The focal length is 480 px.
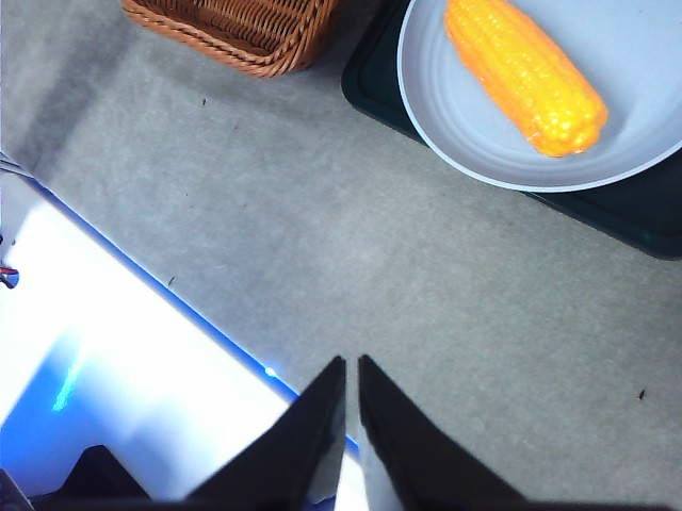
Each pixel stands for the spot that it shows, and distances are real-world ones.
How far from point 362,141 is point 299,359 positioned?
167 millimetres

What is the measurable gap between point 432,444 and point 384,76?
0.322 meters

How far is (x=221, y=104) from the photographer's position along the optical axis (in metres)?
0.410

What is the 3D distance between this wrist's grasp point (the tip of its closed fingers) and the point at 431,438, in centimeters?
4.5

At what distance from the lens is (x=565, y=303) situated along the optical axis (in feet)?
0.950

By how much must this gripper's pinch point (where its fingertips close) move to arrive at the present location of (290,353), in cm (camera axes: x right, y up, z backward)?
(-4.4, -4.4, -22.8)

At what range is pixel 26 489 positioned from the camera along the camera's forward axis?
0.416 metres

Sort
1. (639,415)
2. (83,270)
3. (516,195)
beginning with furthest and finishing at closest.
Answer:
(83,270), (516,195), (639,415)

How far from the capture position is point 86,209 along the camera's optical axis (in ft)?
1.477

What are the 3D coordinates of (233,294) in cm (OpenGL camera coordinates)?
(-9.1, -3.2, -37.7)

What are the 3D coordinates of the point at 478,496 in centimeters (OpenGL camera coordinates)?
(1.7, -3.3, -6.5)

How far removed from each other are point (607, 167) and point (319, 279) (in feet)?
0.651

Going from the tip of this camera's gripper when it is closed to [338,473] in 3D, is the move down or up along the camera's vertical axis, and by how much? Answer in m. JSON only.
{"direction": "down", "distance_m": 0.018}

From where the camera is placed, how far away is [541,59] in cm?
26.8

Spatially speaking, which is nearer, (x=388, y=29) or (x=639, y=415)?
(x=639, y=415)

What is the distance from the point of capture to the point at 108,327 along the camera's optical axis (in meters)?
0.415

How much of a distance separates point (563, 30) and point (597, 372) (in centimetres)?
21.6

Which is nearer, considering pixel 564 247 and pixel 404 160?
pixel 564 247

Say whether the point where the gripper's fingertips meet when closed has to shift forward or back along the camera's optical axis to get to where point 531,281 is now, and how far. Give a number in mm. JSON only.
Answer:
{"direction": "forward", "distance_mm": 176}

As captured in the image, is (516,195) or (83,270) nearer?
(516,195)

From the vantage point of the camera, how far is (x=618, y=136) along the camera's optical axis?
288 millimetres

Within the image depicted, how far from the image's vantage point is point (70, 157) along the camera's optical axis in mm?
469

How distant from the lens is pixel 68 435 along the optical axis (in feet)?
1.345

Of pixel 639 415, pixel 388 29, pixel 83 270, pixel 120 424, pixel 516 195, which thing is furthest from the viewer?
pixel 83 270

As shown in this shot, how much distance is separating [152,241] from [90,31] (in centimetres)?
24.6

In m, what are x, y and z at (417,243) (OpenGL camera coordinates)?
(0.046, 0.007, -0.329)

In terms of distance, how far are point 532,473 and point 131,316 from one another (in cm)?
32.5
